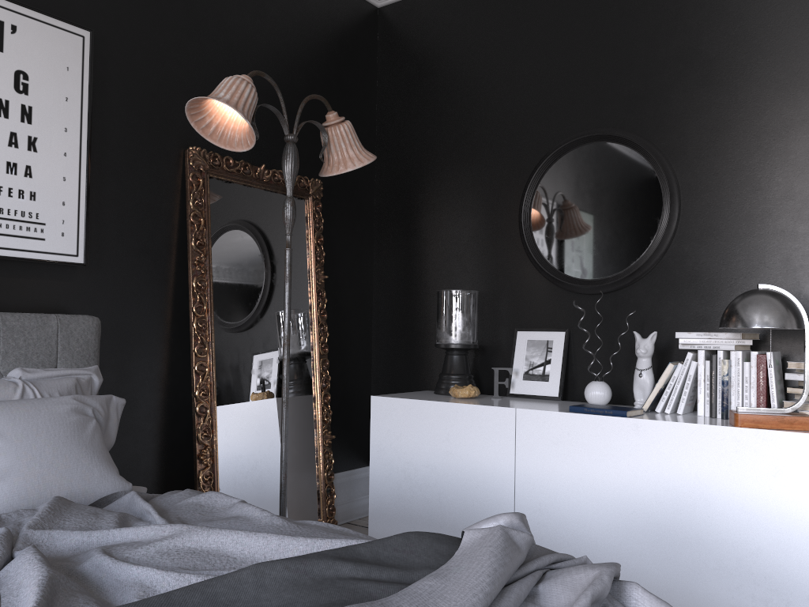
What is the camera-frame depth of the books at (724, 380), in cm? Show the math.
Edges: (724, 350), (722, 419)
True span parallel to the image plane ~ 32.1 cm
Apparent span = sqrt((724 - 722)**2 + (419 - 350)**2) = 69 px
Focal length ~ 700 px
Depth = focal length * true span / apparent span = 700 * 32.1 / 69 = 325.7 cm
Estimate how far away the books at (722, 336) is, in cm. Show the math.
Edges: (675, 335), (759, 335)
True span parallel to the image plane ~ 39.9 cm
Apparent span = 759 - 675 = 84 px
Depth = focal length * true span / apparent span = 700 * 39.9 / 84 = 332.5 cm
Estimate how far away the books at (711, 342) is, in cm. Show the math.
Edges: (679, 340), (752, 342)
True span parallel to the image plane ~ 34.6 cm
Apparent span = sqrt((752 - 679)**2 + (342 - 340)**2) = 73 px
Depth = focal length * true span / apparent span = 700 * 34.6 / 73 = 331.8 cm
